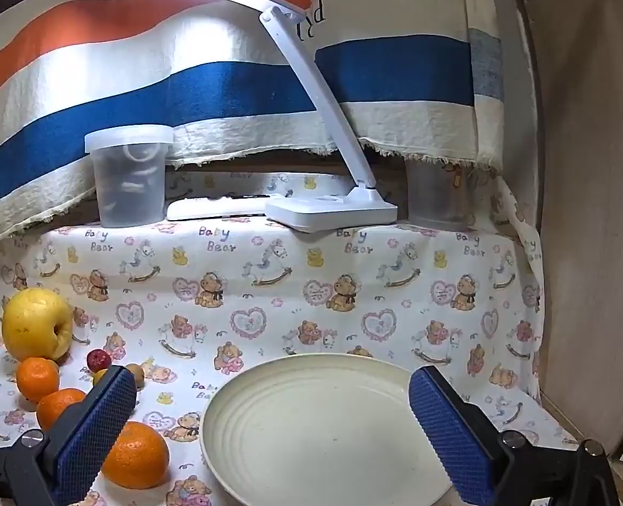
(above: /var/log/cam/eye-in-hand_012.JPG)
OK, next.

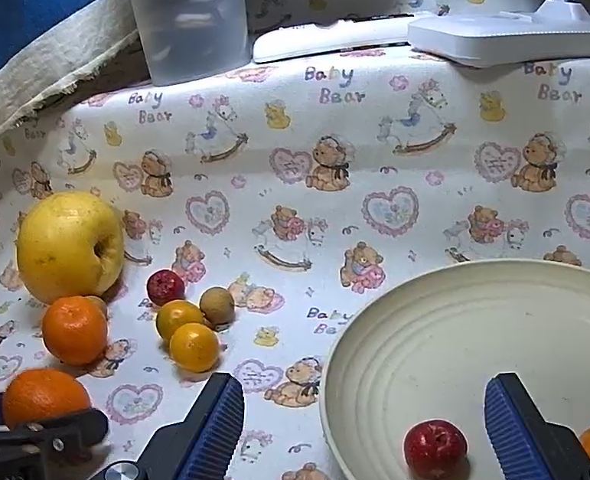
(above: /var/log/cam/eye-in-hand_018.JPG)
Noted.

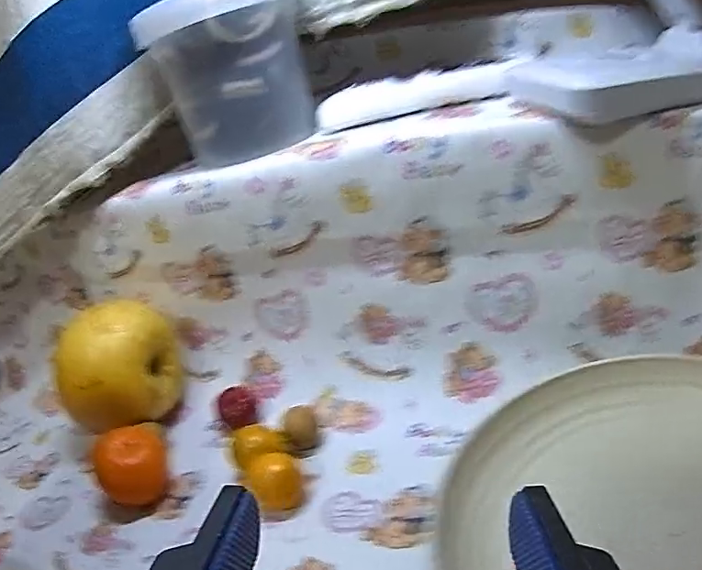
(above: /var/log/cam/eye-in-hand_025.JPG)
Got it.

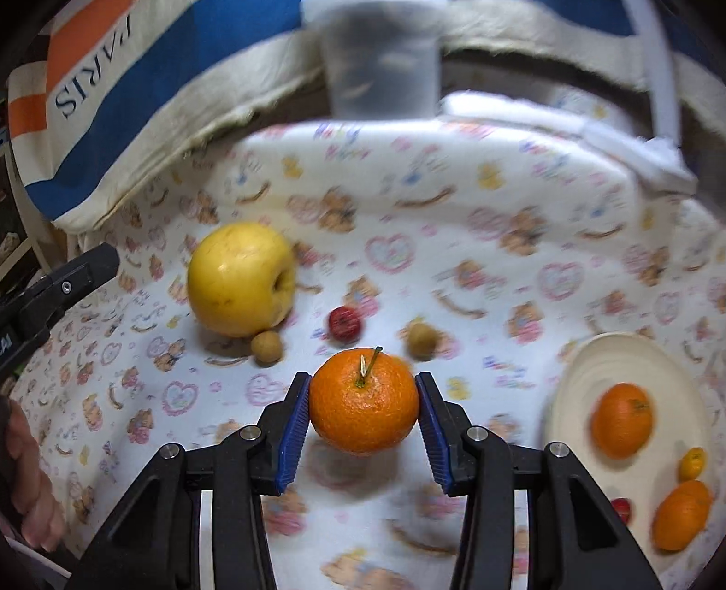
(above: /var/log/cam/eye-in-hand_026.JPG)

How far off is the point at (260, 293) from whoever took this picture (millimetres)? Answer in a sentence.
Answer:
In camera coordinates, the point at (260, 293) has a depth of 177 mm.
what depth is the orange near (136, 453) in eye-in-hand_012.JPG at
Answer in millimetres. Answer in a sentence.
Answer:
Seen from the camera, the orange near (136, 453) in eye-in-hand_012.JPG lies at a depth of 150 mm.
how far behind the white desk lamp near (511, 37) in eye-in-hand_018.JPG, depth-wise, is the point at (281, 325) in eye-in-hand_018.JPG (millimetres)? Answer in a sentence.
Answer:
The distance from the camera to the point at (281, 325) in eye-in-hand_018.JPG exceeds that to the white desk lamp near (511, 37) in eye-in-hand_018.JPG by 68 mm.
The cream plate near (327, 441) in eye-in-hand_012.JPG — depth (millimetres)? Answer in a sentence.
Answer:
Relative to the camera, the cream plate near (327, 441) in eye-in-hand_012.JPG sits at a depth of 218 mm.
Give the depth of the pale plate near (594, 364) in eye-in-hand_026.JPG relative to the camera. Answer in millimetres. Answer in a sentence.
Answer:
The photo places the pale plate near (594, 364) in eye-in-hand_026.JPG at a depth of 155 mm.
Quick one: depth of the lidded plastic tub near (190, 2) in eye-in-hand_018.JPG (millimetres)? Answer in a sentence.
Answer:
The lidded plastic tub near (190, 2) in eye-in-hand_018.JPG is at a depth of 285 mm.
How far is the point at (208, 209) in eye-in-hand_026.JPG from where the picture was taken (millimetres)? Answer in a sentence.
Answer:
The range from the camera to the point at (208, 209) in eye-in-hand_026.JPG is 228 mm.
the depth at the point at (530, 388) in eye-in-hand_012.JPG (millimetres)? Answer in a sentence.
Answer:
The distance from the camera to the point at (530, 388) in eye-in-hand_012.JPG is 289 mm.
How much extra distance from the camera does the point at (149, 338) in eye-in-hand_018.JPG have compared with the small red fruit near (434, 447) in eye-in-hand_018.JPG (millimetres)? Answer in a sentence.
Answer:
Measured from the camera, the point at (149, 338) in eye-in-hand_018.JPG sits behind the small red fruit near (434, 447) in eye-in-hand_018.JPG by 133 mm.
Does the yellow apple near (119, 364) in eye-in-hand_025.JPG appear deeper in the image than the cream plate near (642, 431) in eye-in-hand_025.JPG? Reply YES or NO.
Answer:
YES
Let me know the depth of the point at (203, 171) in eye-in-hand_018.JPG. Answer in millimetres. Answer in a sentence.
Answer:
As far as I can tell, the point at (203, 171) in eye-in-hand_018.JPG is 327 mm from the camera.
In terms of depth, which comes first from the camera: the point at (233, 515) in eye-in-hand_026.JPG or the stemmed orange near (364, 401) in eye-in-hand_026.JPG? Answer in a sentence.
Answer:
Of the point at (233, 515) in eye-in-hand_026.JPG and the stemmed orange near (364, 401) in eye-in-hand_026.JPG, the shallower in depth is the point at (233, 515) in eye-in-hand_026.JPG.
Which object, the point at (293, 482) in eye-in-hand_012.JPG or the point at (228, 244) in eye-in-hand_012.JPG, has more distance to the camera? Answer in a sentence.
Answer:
Of the pair the point at (293, 482) in eye-in-hand_012.JPG and the point at (228, 244) in eye-in-hand_012.JPG, the one farther out is the point at (228, 244) in eye-in-hand_012.JPG.
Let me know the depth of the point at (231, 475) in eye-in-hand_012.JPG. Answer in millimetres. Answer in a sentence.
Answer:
From the lens, the point at (231, 475) in eye-in-hand_012.JPG is about 172 mm away.
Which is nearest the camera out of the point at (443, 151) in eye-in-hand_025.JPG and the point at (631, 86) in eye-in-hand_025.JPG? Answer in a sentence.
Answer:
Of the point at (443, 151) in eye-in-hand_025.JPG and the point at (631, 86) in eye-in-hand_025.JPG, the one in front from the camera's view is the point at (631, 86) in eye-in-hand_025.JPG.
